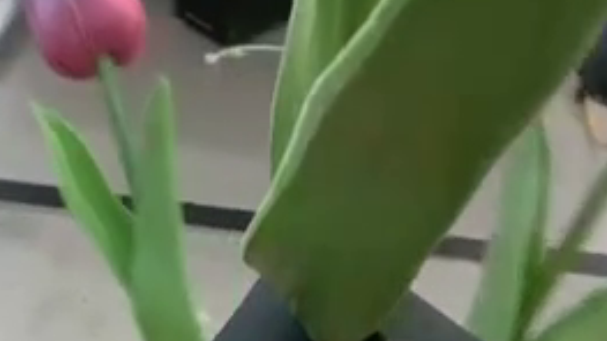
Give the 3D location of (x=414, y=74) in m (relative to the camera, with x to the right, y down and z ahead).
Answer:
(0.012, -0.010, 0.081)

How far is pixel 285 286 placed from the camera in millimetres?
93

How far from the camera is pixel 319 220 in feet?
0.289

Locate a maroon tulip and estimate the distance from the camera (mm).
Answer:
(86, 1), 211 mm

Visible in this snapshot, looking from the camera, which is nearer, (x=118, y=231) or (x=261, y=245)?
(x=261, y=245)

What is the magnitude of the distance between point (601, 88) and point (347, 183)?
9.9cm

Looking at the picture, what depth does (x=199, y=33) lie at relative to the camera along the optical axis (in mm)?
2278

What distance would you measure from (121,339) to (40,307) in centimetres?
18.1

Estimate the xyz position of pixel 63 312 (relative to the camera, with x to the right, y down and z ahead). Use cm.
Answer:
(-47.0, 27.7, 144.7)

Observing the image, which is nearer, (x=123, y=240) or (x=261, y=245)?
(x=261, y=245)

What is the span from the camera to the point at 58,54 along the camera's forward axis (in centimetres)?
21.5

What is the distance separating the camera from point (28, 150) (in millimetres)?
1798

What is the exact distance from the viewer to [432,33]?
7.9 centimetres

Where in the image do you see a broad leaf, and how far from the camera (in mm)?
[501, 17], 77 mm

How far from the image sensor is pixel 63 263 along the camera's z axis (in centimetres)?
153.9

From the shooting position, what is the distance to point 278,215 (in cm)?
8.9

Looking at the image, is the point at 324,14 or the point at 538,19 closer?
the point at 538,19

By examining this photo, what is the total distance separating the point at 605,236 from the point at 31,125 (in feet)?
4.651
